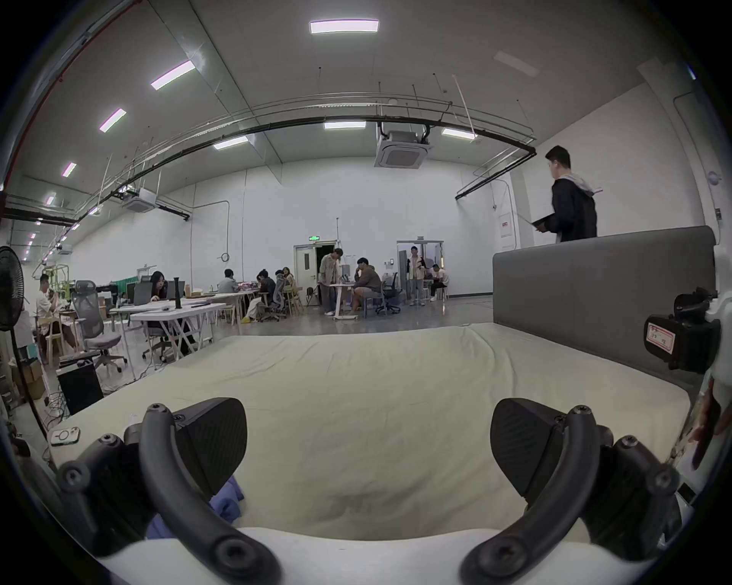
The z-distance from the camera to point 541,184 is 518 centimetres.
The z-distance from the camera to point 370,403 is 59 centimetres.
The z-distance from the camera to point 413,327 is 360 centimetres.
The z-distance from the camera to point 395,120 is 305 centimetres.
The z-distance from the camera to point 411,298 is 707 centimetres.
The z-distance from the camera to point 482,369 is 72 centimetres.
